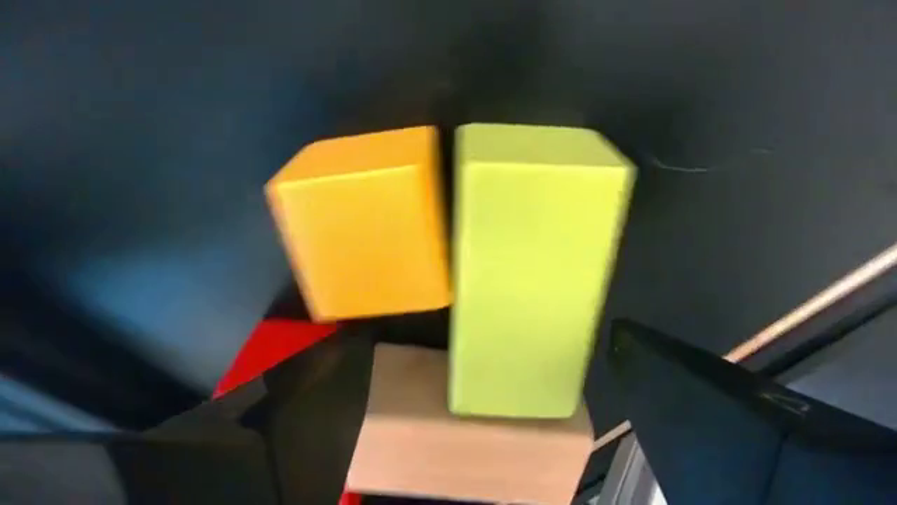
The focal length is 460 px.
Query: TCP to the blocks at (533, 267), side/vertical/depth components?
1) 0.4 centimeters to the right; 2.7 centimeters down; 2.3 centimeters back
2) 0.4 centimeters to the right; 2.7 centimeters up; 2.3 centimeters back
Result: 2
